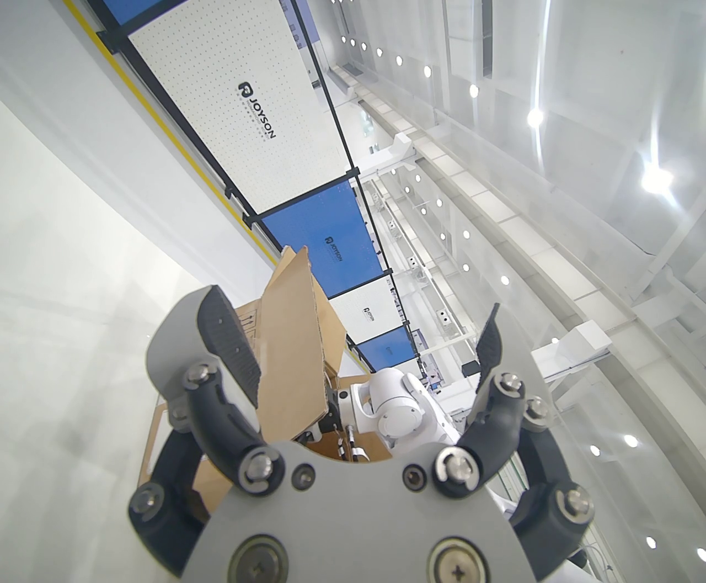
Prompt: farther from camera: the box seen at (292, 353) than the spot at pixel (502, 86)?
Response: no

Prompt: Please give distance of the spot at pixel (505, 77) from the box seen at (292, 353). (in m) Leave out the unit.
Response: 7.200

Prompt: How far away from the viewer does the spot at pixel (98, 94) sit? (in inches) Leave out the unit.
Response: 48.9

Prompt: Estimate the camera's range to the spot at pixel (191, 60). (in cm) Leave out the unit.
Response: 159.9

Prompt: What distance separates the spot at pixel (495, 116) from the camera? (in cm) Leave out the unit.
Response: 575.5

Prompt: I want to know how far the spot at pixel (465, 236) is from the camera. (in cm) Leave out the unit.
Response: 738.0

